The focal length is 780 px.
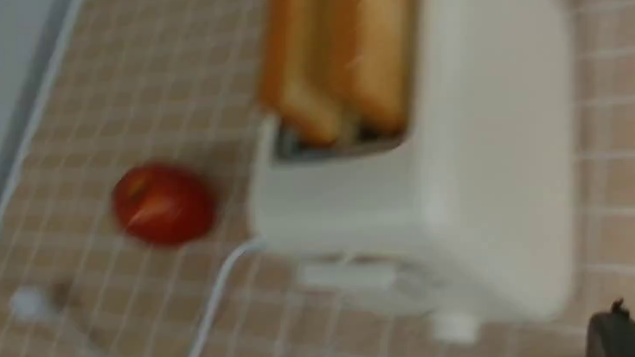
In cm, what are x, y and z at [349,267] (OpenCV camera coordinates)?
(1.6, 4.4, 39.0)

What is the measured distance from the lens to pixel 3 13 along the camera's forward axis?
1.134m

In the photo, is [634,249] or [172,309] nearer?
[634,249]

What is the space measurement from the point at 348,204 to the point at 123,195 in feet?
1.082

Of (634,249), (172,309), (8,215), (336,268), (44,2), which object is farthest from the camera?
(44,2)

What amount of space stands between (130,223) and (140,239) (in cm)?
2.0

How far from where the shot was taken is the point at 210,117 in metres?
0.790

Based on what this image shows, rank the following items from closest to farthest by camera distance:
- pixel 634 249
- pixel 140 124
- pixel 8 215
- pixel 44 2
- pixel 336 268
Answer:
pixel 336 268 < pixel 634 249 < pixel 140 124 < pixel 8 215 < pixel 44 2

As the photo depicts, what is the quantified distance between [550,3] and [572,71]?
50 millimetres

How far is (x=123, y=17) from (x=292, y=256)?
67.1cm

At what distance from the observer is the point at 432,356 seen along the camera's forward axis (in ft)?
1.667

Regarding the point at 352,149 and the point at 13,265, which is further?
the point at 13,265

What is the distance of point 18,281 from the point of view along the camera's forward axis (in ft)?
2.921

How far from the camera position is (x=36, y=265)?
34.57 inches

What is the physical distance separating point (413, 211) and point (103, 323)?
1.576 ft

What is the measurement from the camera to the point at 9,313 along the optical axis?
87.5cm

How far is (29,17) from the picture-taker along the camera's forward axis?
108.4 cm

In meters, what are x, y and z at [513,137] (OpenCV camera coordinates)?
(0.112, -0.024, 0.440)

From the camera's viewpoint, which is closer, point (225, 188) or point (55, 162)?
point (225, 188)

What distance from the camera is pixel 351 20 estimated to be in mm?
378

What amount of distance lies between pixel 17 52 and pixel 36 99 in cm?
8.2

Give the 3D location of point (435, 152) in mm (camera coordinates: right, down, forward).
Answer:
(57, -13, 376)

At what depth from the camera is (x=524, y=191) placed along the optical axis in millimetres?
436
